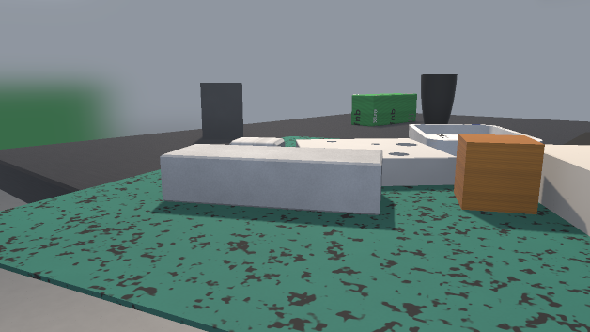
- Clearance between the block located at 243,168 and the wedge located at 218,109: 22.3 centimetres
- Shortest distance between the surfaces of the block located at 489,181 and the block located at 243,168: 4.0 centimetres
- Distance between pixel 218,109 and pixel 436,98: 30.5 centimetres
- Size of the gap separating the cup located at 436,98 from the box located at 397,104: 4.3 centimetres
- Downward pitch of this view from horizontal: 11°
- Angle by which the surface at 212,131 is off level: 90°
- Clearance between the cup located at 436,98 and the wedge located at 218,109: 26.1 centimetres
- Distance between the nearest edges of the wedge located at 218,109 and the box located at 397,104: 18.5 centimetres
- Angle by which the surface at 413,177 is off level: 90°
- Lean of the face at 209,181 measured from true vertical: 0°
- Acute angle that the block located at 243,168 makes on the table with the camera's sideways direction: 12°
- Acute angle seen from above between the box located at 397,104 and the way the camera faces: 46°
